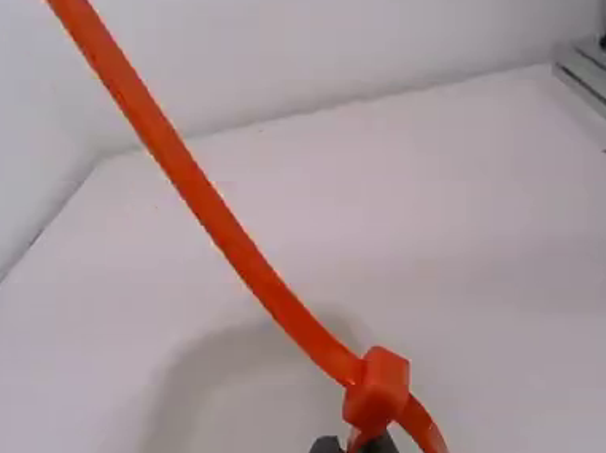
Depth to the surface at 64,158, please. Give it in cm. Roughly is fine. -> 89cm.
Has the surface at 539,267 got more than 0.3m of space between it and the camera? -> yep
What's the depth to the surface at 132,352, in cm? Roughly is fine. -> I'd estimate 50cm.
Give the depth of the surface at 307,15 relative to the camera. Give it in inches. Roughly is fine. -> 34in.
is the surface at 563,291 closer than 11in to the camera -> nope
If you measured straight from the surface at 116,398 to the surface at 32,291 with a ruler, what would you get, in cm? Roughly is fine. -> I get 24cm.
